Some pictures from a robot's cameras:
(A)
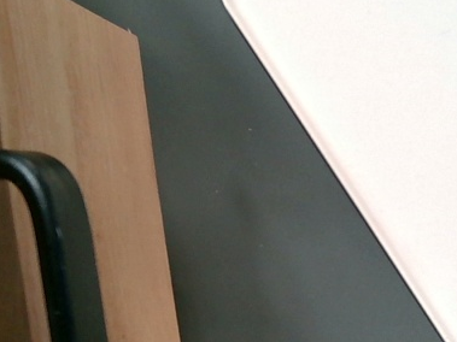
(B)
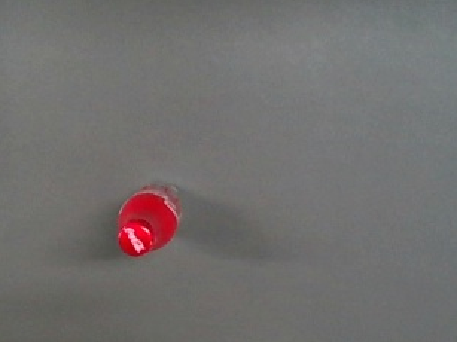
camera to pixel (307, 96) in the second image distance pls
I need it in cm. 61.0 centimetres
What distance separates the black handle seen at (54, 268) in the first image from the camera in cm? 11.4 centimetres
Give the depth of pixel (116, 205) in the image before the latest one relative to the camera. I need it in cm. 24.1 centimetres
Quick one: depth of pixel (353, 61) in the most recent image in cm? 60.9 centimetres
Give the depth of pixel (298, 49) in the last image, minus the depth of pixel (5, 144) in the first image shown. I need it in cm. 42.1 centimetres
